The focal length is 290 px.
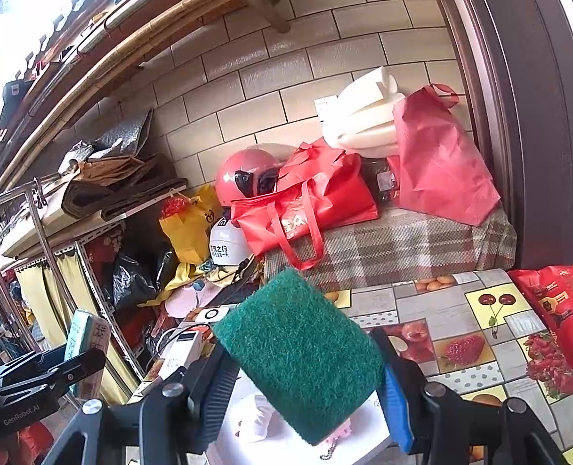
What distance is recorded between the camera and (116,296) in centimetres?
103.2

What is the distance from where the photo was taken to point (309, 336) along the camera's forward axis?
0.096 m

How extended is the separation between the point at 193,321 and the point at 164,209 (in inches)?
16.80

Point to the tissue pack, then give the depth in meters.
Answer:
[89,340], 0.181 meters

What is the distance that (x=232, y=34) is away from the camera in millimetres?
949

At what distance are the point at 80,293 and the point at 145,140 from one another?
0.715 metres

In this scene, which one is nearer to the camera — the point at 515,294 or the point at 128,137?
the point at 515,294

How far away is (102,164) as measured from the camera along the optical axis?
863 mm

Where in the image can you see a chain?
[334, 442]

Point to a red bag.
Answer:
[567,312]

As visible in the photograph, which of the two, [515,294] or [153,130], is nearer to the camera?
[515,294]

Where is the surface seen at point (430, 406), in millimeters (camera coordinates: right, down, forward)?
(39, 47, 62)

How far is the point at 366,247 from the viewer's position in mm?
760

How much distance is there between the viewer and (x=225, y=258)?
0.992 metres

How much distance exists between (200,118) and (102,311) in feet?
2.969

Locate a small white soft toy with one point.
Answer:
(258, 420)

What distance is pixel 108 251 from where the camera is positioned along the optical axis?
1.116m

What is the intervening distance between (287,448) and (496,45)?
96.4cm

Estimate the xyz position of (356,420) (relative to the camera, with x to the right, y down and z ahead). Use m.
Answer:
(0.101, 0.278, 0.357)

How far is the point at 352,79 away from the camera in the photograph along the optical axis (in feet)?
3.002

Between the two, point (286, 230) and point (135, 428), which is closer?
point (135, 428)
